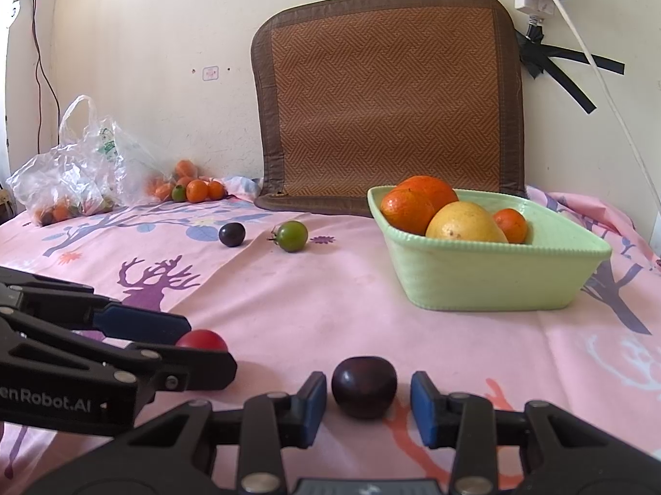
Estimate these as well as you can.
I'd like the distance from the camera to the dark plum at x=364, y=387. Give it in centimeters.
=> 14.8 cm
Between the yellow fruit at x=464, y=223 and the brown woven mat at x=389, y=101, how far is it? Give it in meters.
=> 0.320 m
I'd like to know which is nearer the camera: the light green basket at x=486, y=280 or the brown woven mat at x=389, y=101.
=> the light green basket
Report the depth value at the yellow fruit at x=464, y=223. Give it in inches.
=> 8.7 in
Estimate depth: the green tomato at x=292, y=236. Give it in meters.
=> 0.312 m
